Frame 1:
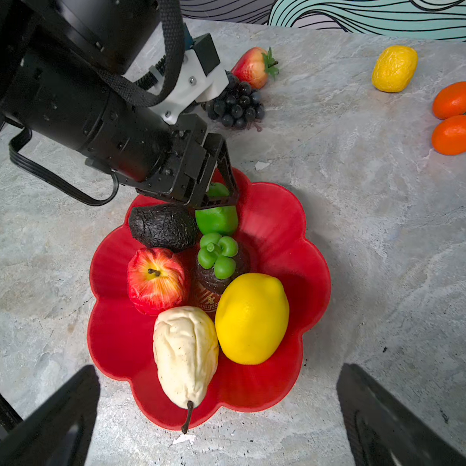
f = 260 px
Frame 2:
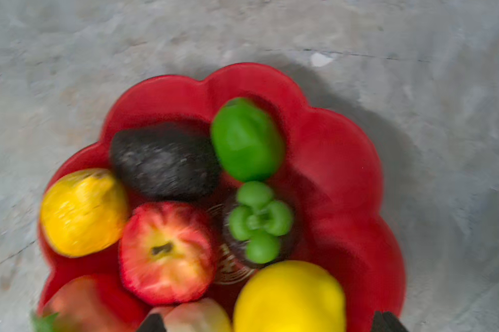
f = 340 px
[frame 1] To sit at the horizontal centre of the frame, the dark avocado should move right.
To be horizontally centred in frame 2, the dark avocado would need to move right.
